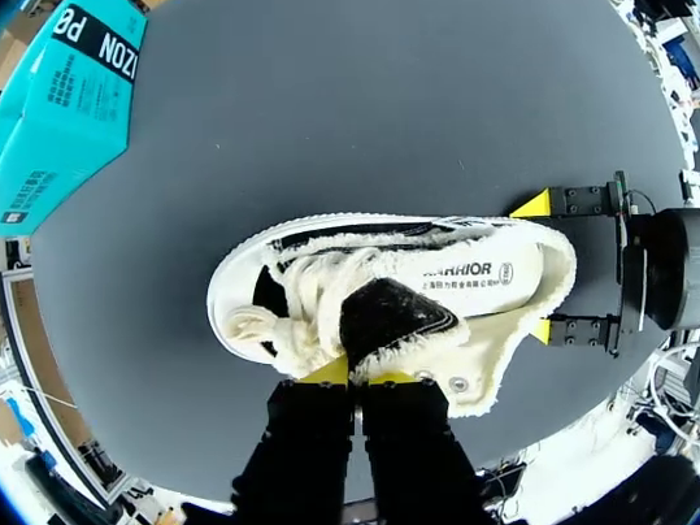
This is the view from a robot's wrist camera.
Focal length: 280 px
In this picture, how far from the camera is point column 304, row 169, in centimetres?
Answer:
19.7
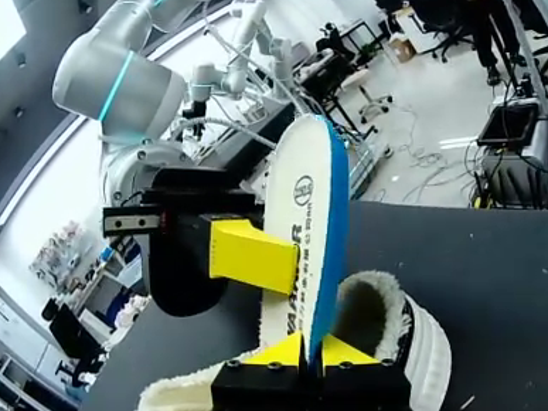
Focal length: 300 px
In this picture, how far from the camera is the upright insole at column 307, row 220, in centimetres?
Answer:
10.8
